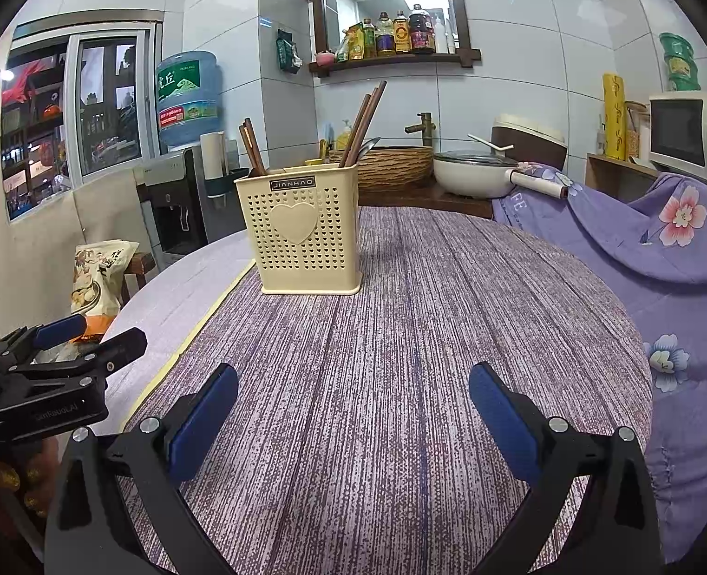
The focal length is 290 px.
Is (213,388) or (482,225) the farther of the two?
(482,225)

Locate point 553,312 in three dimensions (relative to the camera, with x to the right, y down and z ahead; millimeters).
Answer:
(238, 31, 280)

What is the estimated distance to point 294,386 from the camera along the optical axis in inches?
9.03

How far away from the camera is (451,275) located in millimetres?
379

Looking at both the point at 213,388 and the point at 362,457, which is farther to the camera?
the point at 362,457

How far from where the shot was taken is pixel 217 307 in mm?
349

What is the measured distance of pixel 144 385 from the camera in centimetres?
22.3

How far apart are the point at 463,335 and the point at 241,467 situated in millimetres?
231

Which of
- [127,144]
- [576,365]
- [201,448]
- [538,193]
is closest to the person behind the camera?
[201,448]

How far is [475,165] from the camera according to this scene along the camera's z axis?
696mm

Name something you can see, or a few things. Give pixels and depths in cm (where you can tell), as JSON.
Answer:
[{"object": "floral purple cloth", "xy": [654, 242]}, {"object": "white pan", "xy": [477, 175], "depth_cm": 70.7}]

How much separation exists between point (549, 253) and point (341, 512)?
49.5 centimetres

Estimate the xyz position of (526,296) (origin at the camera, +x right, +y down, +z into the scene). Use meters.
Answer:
(0.220, 0.012, 0.316)

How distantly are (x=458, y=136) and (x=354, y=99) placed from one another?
1.633ft

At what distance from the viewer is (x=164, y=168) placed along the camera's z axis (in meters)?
0.819

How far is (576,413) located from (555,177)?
27.65 inches

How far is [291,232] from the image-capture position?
0.323m

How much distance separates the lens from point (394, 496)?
0.141m
